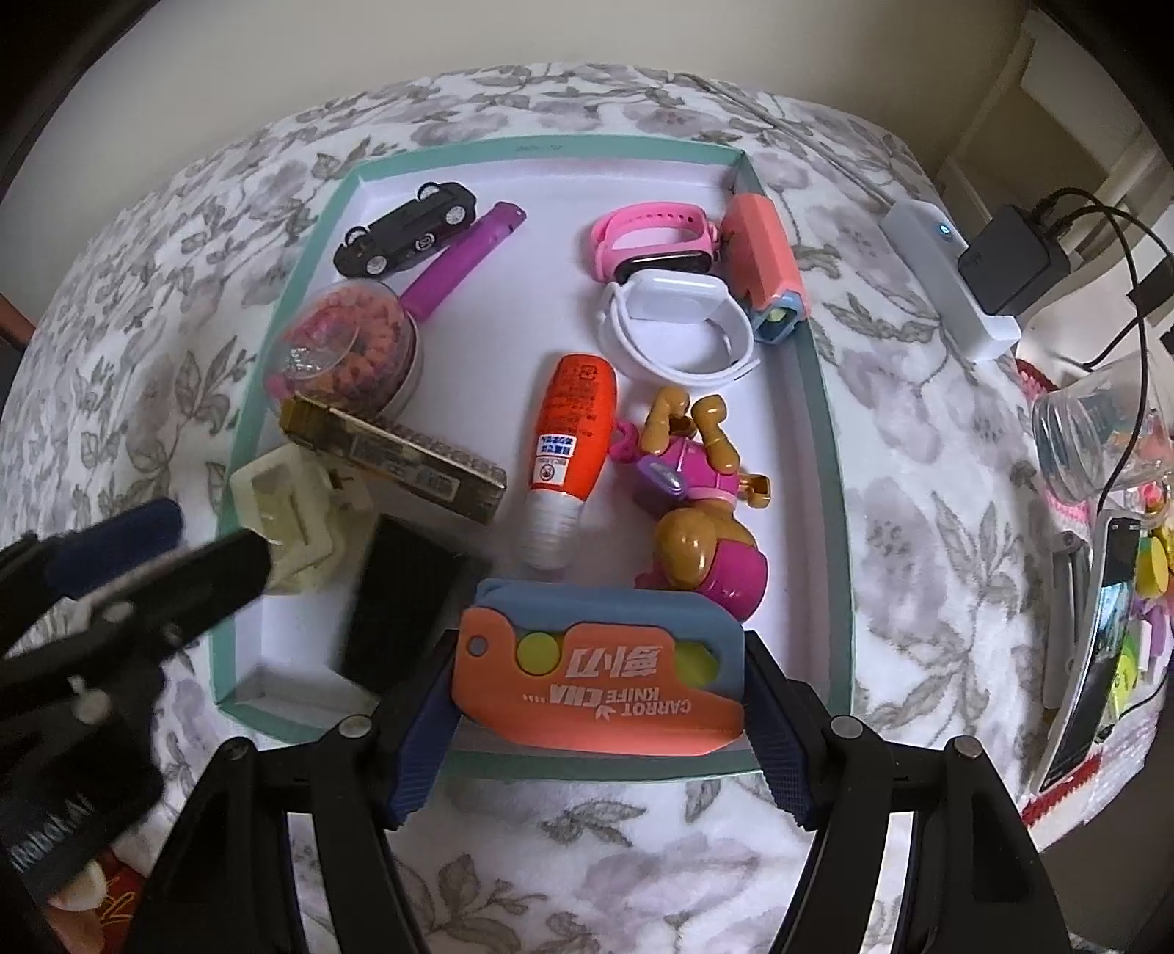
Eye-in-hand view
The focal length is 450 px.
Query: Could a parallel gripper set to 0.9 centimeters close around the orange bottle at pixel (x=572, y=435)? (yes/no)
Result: No.
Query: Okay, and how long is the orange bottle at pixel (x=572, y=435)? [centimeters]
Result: 7.7 centimeters.
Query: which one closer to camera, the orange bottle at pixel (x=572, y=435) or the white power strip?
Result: The orange bottle.
